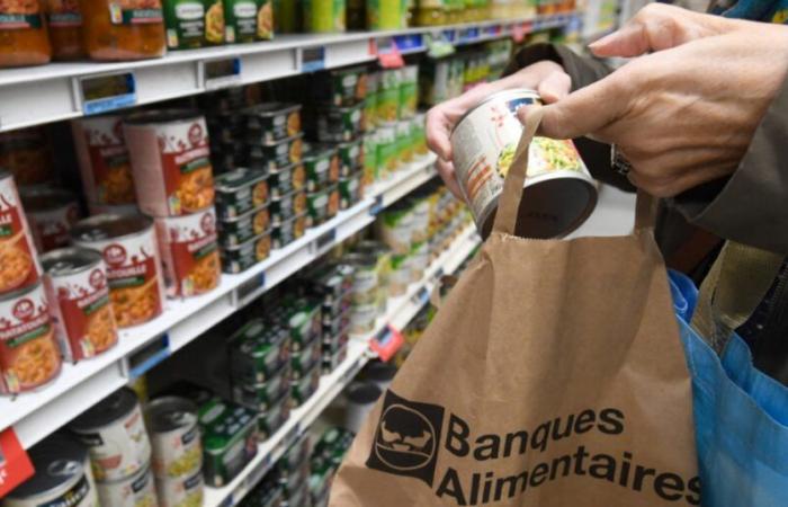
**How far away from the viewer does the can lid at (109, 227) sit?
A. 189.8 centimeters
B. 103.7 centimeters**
B

